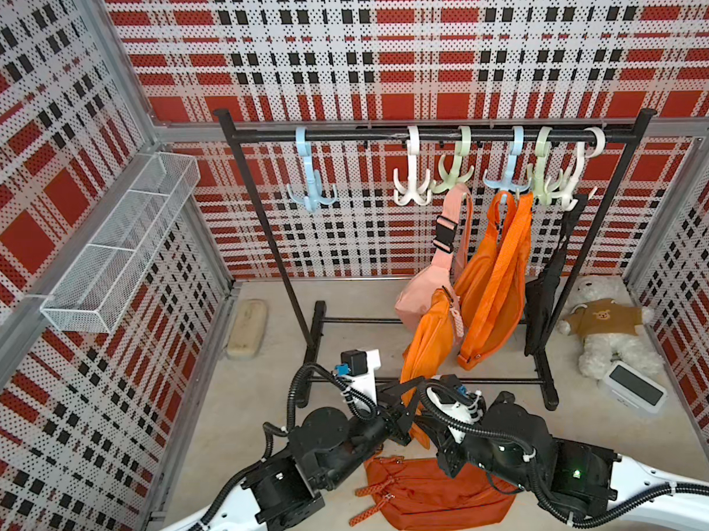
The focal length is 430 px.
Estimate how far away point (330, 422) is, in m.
0.511
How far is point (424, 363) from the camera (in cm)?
66.4
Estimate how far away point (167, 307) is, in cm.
99.1
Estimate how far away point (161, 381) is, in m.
0.976
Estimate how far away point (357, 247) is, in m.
1.216
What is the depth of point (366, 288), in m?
1.286
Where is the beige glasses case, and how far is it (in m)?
(249, 325), 1.089 m
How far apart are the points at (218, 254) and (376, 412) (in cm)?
84.6
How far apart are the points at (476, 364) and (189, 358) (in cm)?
71.7
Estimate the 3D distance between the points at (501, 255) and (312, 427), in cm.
47.0
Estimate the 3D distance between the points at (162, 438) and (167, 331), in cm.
24.4
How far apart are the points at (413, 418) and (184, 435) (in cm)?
61.4
